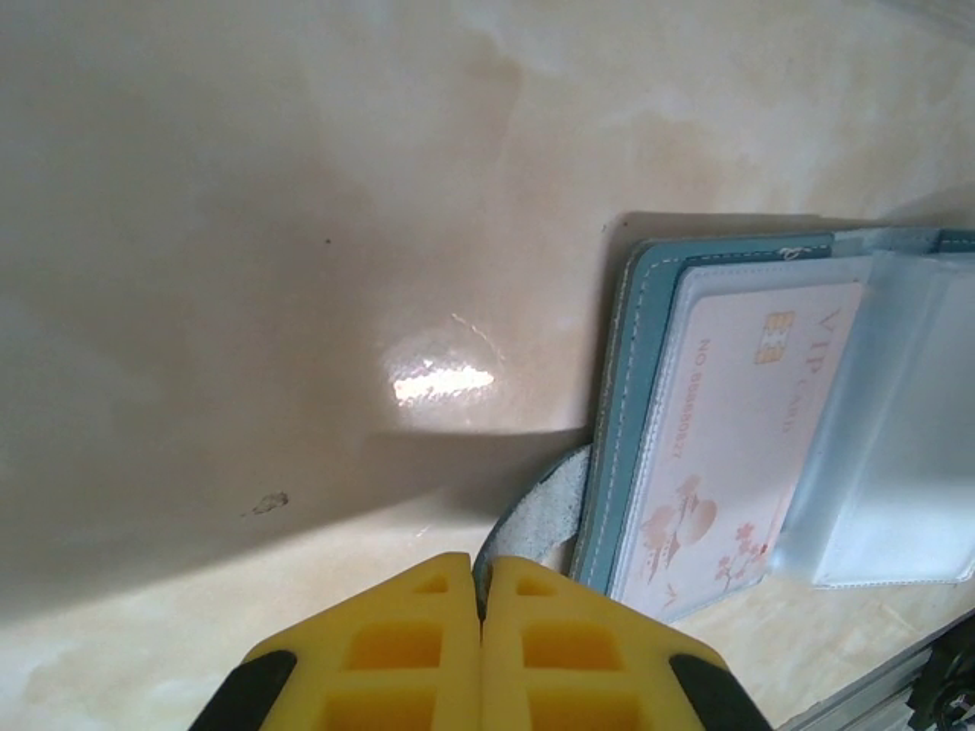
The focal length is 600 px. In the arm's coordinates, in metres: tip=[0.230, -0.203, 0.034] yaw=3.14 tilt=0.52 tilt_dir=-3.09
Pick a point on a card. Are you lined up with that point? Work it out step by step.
Card: pixel (733, 422)
Spot straight below the gripper: (423, 511)
Error right in the image ≈ 0.070 m
Error up in the image ≈ 0.006 m
Image right, in the arm's axes = (cos(yaw), sin(yaw)) = (cos(3.14), sin(3.14)) = (-1.000, 0.002)
Image up, in the arm's axes = (-sin(yaw), cos(yaw)) = (-0.002, -1.000)
Move = error right × image right + error up × image up = 0.070 × (-1.000, 0.002) + 0.006 × (-0.002, -1.000) = (-0.070, -0.006) m
Target = tip + move = (0.230, -0.203) + (-0.070, -0.006) = (0.160, -0.209) m
Length of the move = √((-0.070)² + (-0.006)²) = 0.070 m
Lined up (within 0.02 m)? 0.070 ≥ 0.02, so no
